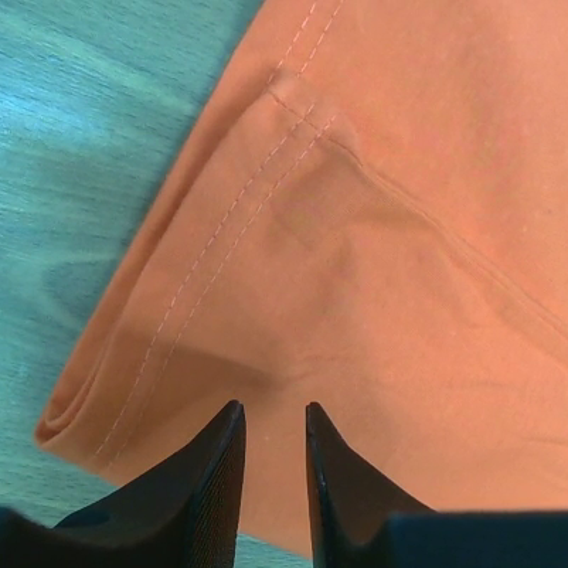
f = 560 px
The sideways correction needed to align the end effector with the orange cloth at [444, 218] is 0.052 m right.
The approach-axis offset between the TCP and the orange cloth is 0.058 m.
